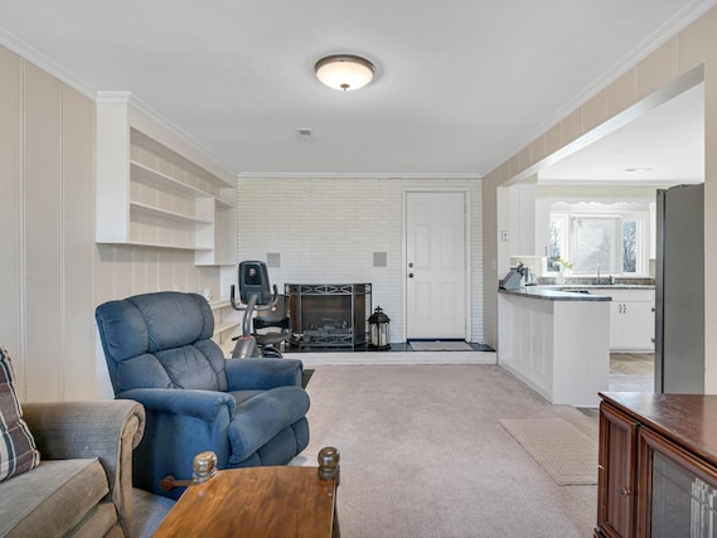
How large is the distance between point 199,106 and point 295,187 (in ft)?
7.61

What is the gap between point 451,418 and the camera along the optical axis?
304cm

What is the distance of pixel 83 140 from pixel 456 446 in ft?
10.7

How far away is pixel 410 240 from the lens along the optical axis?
5332 millimetres

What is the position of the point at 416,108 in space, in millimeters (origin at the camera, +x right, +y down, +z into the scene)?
(451, -1232, 2974)

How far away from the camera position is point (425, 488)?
6.89 ft

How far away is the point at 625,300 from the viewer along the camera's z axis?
513 centimetres

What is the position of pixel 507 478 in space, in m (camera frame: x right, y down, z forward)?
(0.85, 1.19, 2.18)

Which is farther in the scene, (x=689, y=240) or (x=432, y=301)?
(x=432, y=301)

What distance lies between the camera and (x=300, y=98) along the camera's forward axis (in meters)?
2.83

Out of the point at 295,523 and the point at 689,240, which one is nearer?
the point at 295,523

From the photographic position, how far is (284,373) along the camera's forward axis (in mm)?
2574

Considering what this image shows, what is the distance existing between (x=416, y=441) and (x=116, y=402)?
182cm

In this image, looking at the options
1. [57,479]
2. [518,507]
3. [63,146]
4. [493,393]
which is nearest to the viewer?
[57,479]

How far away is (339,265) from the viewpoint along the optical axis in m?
5.30

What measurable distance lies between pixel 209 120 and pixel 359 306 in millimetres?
2836

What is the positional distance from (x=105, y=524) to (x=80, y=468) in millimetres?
241

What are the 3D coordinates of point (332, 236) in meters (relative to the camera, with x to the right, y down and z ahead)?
(-0.35, -0.45, 5.31)

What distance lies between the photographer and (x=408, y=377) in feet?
13.7

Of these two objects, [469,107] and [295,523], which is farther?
[469,107]

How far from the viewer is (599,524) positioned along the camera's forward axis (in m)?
1.59

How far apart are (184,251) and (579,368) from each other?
13.3 feet

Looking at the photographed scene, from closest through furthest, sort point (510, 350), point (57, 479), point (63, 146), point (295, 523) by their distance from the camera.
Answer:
point (295, 523), point (57, 479), point (63, 146), point (510, 350)
